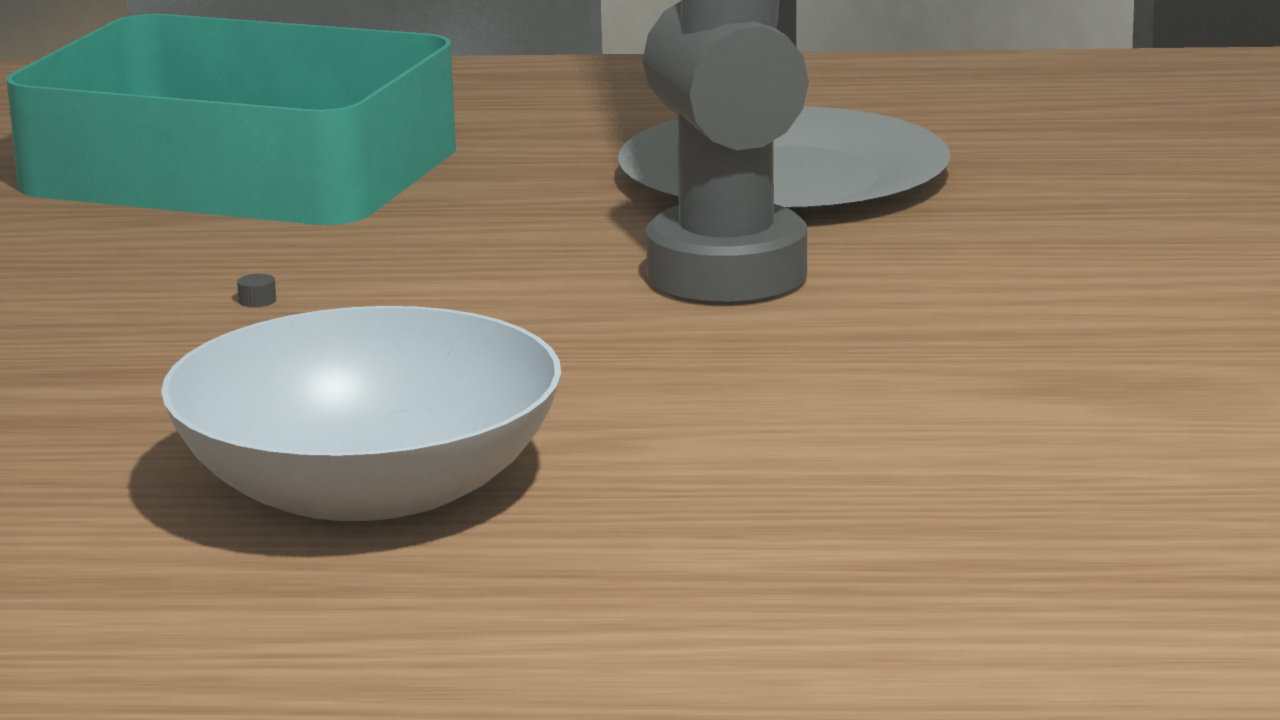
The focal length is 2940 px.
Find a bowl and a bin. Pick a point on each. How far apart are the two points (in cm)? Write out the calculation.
Bowl: at (362, 407), depth ≈ 148.3 cm
Bin: at (234, 138), depth ≈ 179.2 cm
Offset in the image plane ≈ 19.2 cm
Depth offset = 179.2 − 148.3 = 30.9 cm
Distance = √(offset in the image plane² + depth offset²) = √(19.2² + 30.9²) = 36.4 cm
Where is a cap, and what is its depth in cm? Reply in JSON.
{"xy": [256, 290], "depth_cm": 165.9}
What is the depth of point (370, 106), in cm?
179.1
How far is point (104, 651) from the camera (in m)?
1.271
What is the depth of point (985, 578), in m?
1.318
